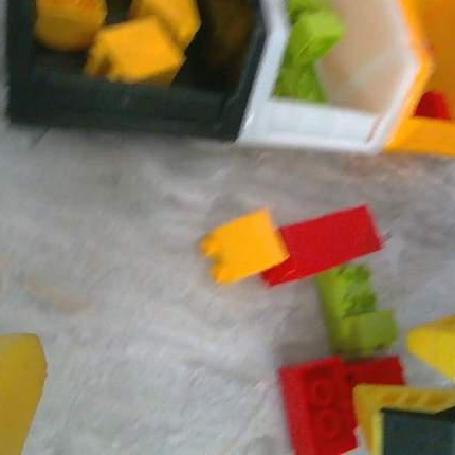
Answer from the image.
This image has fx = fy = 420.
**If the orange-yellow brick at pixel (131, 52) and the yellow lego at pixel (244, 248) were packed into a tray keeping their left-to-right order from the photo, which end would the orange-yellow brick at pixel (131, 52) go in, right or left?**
left

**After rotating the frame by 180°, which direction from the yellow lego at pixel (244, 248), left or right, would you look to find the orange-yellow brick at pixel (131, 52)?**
right

